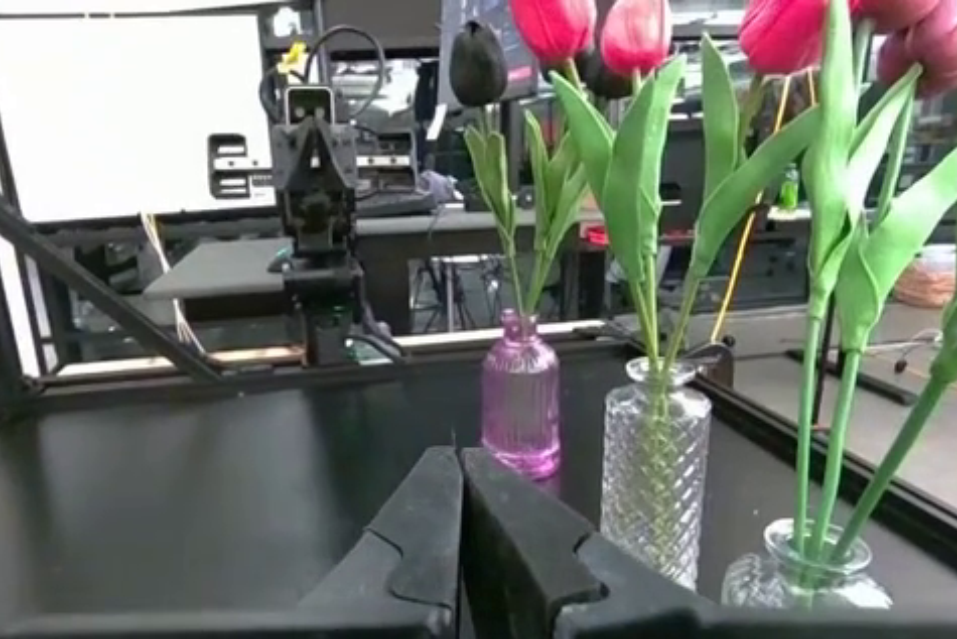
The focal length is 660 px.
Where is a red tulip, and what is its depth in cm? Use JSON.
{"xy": [544, 37], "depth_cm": 27.5}
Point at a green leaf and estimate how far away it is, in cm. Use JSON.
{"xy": [720, 91], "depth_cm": 27.6}
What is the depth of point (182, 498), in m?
0.507
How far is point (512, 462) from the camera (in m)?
0.517
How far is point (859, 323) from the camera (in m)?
0.252
